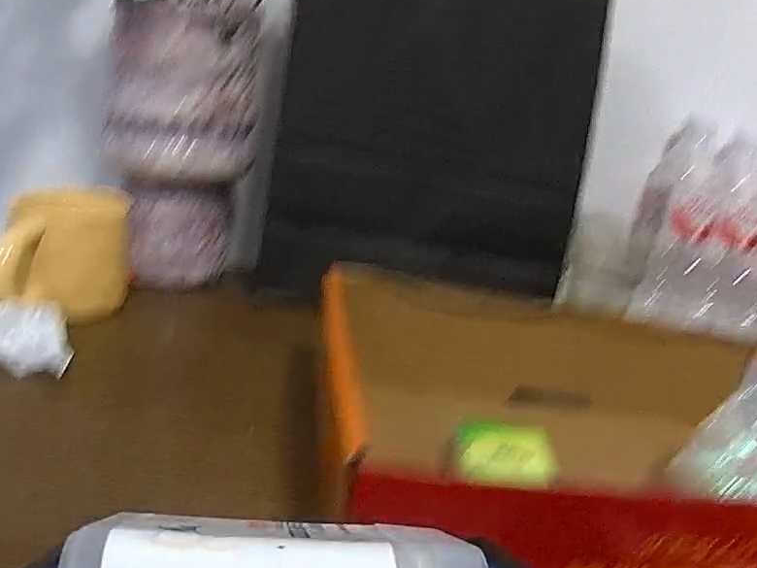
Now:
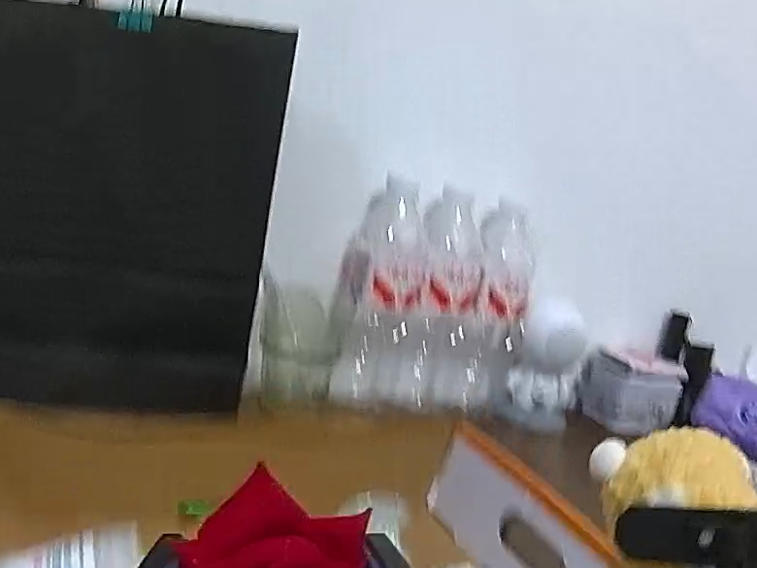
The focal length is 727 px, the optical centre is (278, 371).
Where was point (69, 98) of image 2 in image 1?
[411, 11]
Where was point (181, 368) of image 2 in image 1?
[504, 272]
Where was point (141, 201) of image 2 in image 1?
[477, 111]
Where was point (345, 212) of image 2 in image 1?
[646, 148]
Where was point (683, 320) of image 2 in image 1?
out of view
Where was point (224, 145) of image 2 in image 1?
[554, 66]
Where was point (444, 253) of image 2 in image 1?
[733, 195]
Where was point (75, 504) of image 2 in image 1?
[418, 375]
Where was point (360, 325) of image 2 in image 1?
[657, 254]
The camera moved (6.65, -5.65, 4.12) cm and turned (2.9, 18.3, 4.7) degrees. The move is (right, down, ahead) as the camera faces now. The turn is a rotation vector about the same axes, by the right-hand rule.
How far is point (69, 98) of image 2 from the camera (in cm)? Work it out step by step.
Same point in image 1: (411, 11)
Lens distortion: too large to triangulate
Estimated depth ~ 49.1 cm
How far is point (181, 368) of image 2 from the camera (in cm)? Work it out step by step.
Same point in image 1: (504, 272)
Lens distortion: too large to triangulate
Estimated depth ~ 56.9 cm
